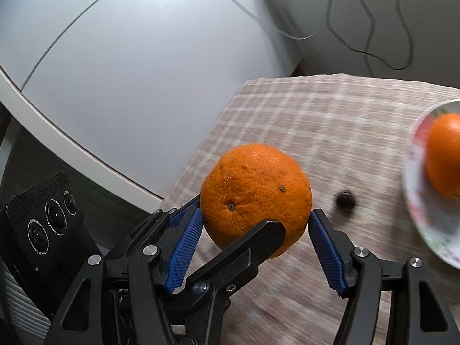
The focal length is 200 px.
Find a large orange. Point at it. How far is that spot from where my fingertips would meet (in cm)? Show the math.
Where the fingertips would meet: pixel (255, 215), depth ≈ 12.9 cm
Large orange: pixel (254, 183), depth ≈ 10.5 cm
Forward = object depth - fingertip depth = 10.5 - 12.9 = -2.4 cm
Right of the fingertips ≈ 0.0 cm
Down from the fingertips ≈ -2.4 cm
Distance = √(forward² + right² + down²) = √((-2.4)² + 0.0² + (-2.4)²) = 3.4 cm
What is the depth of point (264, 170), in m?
0.108
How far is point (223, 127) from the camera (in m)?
0.408
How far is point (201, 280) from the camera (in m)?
0.074
